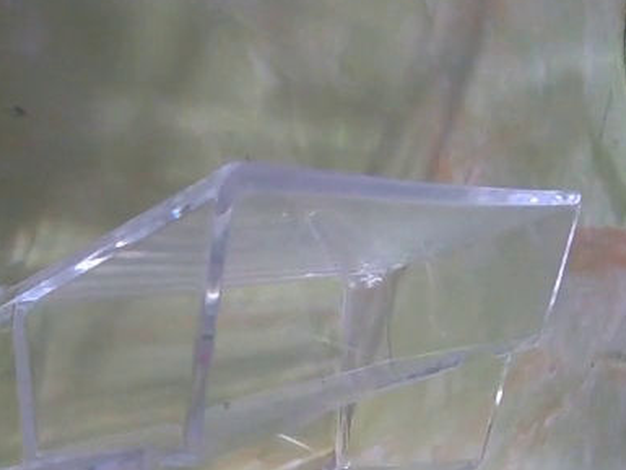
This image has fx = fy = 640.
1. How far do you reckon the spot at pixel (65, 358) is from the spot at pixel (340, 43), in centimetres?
11.0 centimetres.
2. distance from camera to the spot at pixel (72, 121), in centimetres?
11.8 centimetres.
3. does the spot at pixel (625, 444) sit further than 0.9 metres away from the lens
No.
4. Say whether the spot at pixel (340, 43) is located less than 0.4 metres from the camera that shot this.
Yes.
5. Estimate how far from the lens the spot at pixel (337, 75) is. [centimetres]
17.7 centimetres.
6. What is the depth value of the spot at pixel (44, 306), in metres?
0.115 metres.
